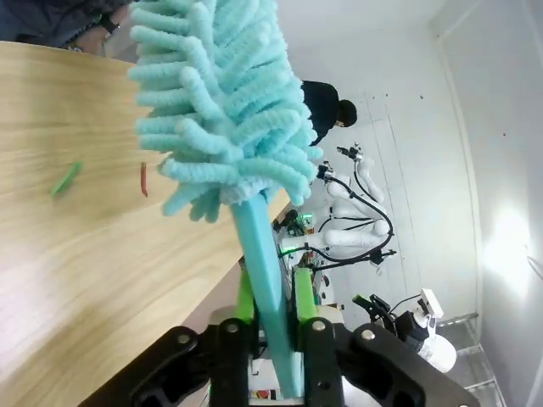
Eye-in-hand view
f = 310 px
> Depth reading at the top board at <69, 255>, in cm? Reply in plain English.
Looks like 29.7 cm.
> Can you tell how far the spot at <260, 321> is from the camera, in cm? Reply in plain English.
It's roughly 11.9 cm from the lens.
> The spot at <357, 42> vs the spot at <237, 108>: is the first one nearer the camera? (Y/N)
N.
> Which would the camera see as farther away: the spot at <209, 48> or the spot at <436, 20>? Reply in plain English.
The spot at <436, 20> is the more distant one.
